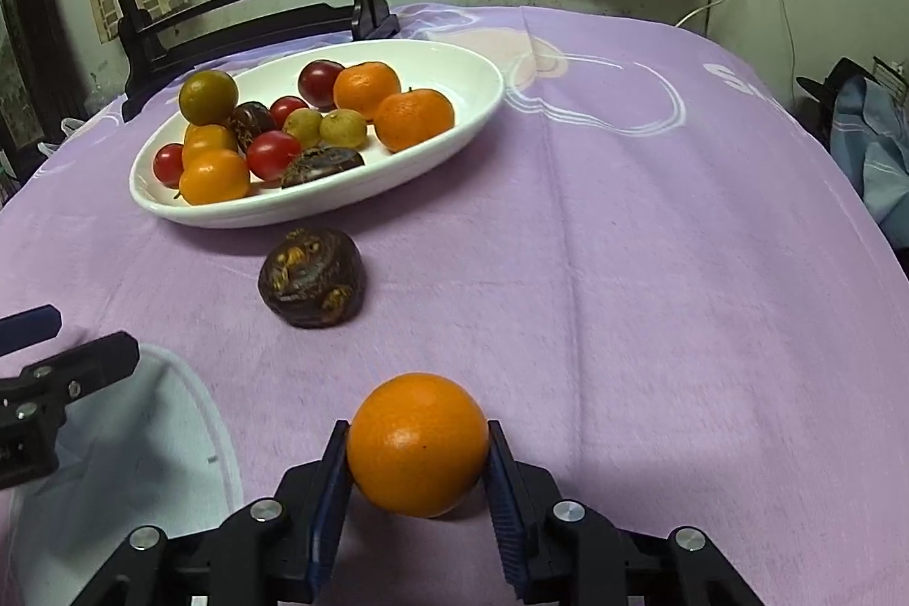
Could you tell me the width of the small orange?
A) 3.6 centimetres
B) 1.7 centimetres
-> A)
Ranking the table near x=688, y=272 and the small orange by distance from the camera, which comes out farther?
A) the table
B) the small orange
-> A)
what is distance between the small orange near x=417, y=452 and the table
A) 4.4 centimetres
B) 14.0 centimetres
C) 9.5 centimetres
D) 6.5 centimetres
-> B)
